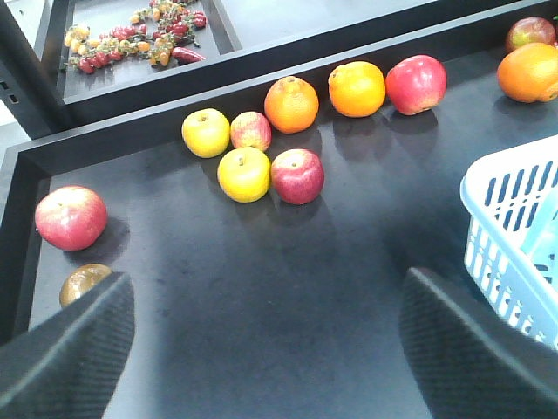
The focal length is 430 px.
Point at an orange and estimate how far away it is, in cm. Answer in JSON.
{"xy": [527, 72], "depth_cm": 66.5}
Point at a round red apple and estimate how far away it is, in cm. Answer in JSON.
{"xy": [71, 216], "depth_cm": 60.0}
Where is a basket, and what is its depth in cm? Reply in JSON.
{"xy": [508, 187], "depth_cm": 46.5}
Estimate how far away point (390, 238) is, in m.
0.58
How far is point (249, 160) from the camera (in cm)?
63.5
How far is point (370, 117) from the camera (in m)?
0.76
